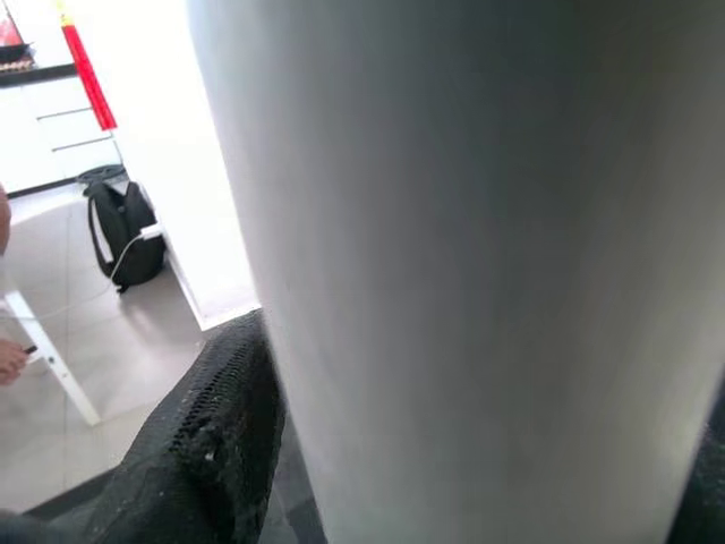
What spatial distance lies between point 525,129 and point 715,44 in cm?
1.9

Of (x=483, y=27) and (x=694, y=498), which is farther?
(x=694, y=498)

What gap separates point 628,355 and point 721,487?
0.025 m

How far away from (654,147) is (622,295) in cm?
1.6

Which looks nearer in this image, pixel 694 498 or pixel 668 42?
pixel 668 42

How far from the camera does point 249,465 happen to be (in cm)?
6.5

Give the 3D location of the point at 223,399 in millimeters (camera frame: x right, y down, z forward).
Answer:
(-20, 18, 66)

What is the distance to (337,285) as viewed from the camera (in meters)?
0.054

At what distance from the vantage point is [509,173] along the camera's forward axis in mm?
45

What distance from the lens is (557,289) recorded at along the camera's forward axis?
5.0 centimetres

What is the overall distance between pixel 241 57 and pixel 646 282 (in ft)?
0.165

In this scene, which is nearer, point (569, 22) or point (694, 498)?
point (569, 22)

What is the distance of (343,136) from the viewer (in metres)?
0.046

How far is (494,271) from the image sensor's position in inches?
1.93

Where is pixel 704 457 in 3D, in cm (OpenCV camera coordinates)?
(4.7, 2.5, 6.2)

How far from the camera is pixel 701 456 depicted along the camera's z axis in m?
0.062

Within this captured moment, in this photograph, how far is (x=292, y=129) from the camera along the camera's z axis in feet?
0.158

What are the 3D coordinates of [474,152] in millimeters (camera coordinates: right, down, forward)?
(11, -12, 44)

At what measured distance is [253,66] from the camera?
0.047m

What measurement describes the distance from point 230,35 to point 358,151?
18 millimetres

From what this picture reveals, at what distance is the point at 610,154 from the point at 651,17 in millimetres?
12
